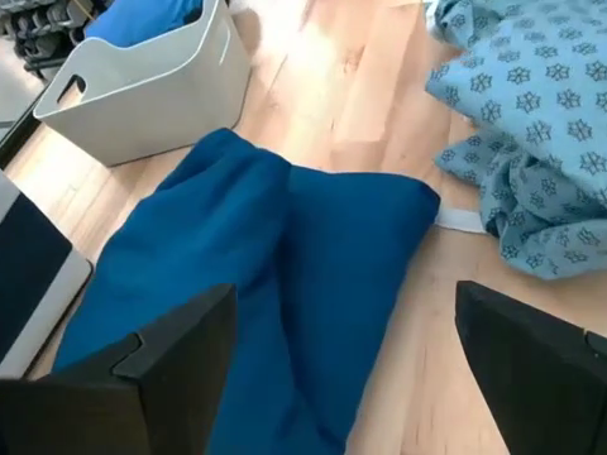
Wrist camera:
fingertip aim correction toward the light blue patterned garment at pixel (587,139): 103 mm to the right, then 34 mm up.
